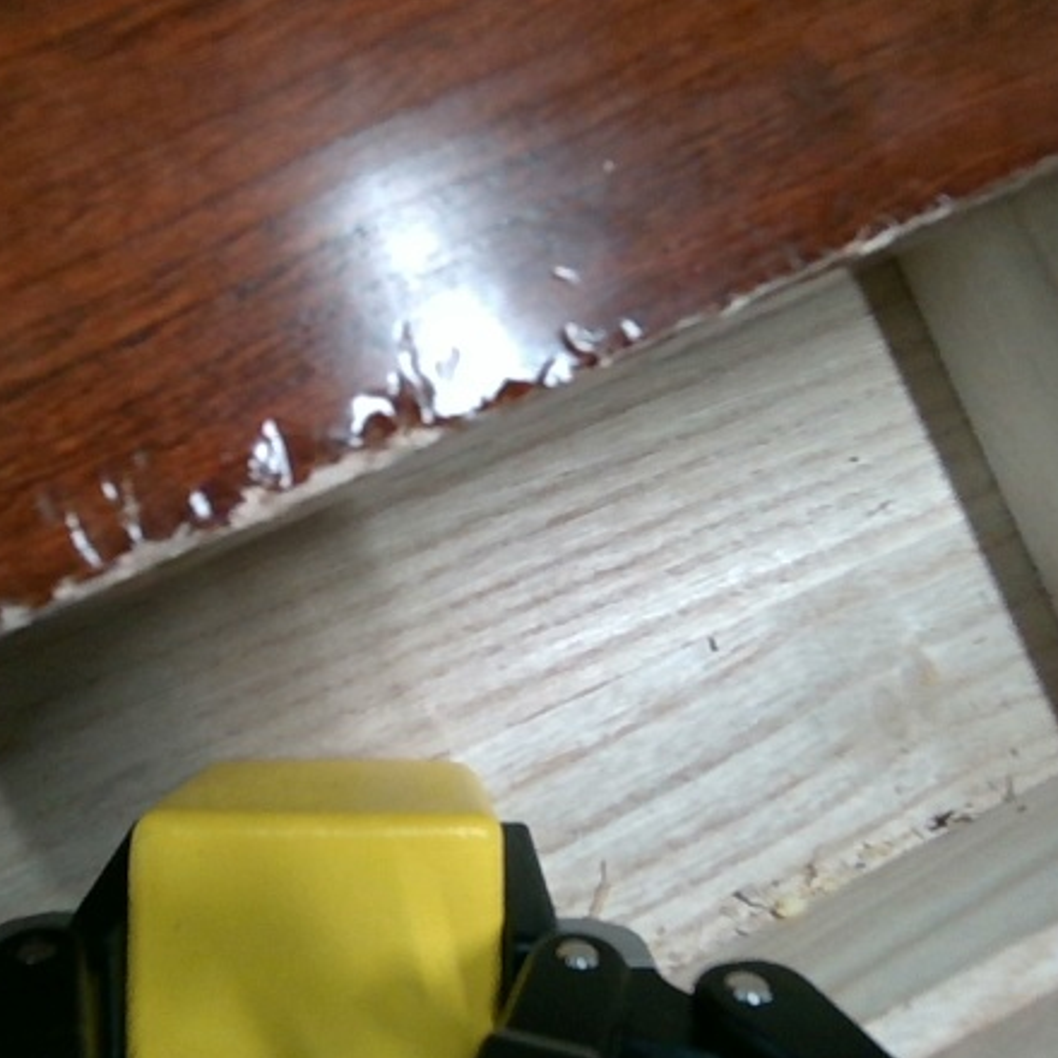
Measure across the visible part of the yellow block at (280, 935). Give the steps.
True size: about 4.7 cm
Endpoints: (131, 935), (498, 935)
Apparent size = 498 - 131 = 367 px
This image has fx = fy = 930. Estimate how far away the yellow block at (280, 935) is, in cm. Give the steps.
Distance from the camera = focal length * true size / apparent size = 930 * 4.7 / 367 = 11.9 cm
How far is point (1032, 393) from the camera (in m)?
0.17
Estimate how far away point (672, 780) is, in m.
0.18
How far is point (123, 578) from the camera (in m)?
0.09
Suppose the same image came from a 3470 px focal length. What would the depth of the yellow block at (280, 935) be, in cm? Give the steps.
Distance from the camera = focal length * true size / apparent size = 3470 * 4.7 / 367 = 44.4 cm
